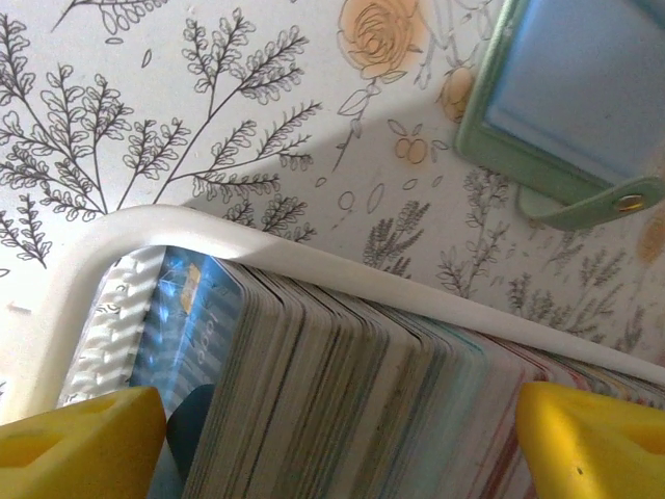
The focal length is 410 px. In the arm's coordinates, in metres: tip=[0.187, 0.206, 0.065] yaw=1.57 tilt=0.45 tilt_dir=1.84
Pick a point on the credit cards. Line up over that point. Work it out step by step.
Credit cards: pixel (364, 395)
Going straight down, the gripper lands at: (340, 403)
Gap right in the picture ≈ 0.005 m
Gap up in the picture ≈ 0.002 m
Picture right, in the arm's axes = (cos(yaw), sin(yaw)) = (cos(1.57), sin(1.57)) = (0.001, 1.000)
Picture up, in the arm's axes = (-sin(yaw), cos(yaw)) = (-1.000, 0.001)
Move = gap right × picture right + gap up × picture up = 0.005 × (0.001, 1.000) + 0.002 × (-1.000, 0.001) = (-0.002, 0.005) m
Goal = tip + move = (0.187, 0.206) + (-0.002, 0.005) = (0.185, 0.211) m
Length of the move = √((-0.002)² + 0.005²) = 0.005 m
Already lined up (within 0.02 m)? 0.005 < 0.02, so yes
